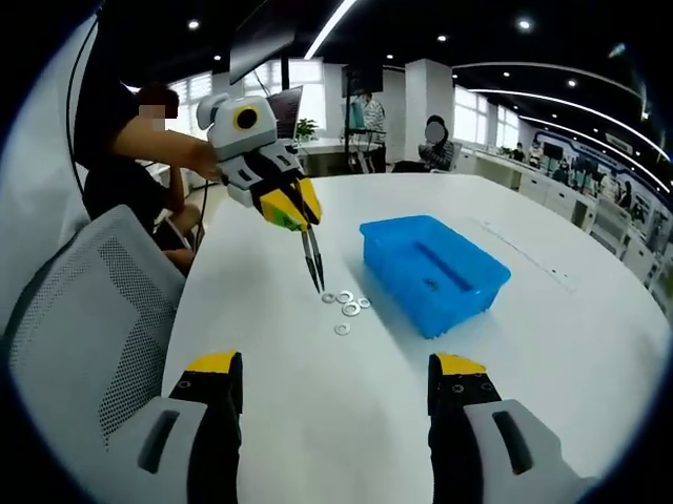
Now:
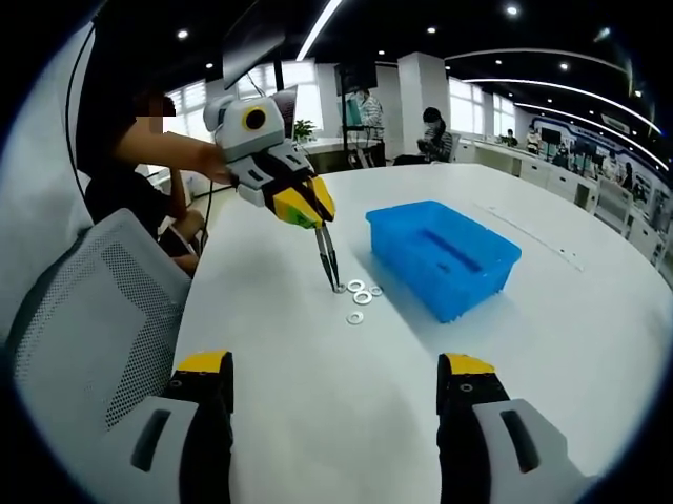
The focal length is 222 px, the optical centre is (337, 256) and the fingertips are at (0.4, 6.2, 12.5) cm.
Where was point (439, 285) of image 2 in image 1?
[425, 301]
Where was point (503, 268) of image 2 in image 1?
[490, 289]
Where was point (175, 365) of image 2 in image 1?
[178, 365]
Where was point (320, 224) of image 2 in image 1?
[305, 226]
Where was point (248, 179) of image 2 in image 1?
[237, 178]
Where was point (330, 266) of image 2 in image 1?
[315, 270]
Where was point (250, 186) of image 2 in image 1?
[239, 186]
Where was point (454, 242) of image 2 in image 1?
[446, 258]
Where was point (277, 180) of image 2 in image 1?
[265, 180]
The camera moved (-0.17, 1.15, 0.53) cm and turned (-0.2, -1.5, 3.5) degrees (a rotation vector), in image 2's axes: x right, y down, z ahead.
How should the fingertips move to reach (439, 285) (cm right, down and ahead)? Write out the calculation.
Same point in image 1: (425, 301)
Lens distortion: too large to triangulate
Depth ≈ 17.7 cm
Right of the camera ≈ 8.8 cm
Down from the camera ≈ 2.5 cm
Offset = (right, down, depth) - fingertips = (8.8, 2.5, 17.7) - (0.4, 6.2, 12.5) = (8.4, -3.7, 5.2) cm
Between the fingers? no
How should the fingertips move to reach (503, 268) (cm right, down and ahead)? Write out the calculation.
Same point in image 1: (490, 289)
Lens distortion: too large to triangulate
Depth ≈ 16.7 cm
Right of the camera ≈ 15.6 cm
Down from the camera ≈ 1.1 cm
Offset = (right, down, depth) - fingertips = (15.6, 1.1, 16.7) - (0.4, 6.2, 12.5) = (15.2, -5.1, 4.2) cm
Between the fingers? no
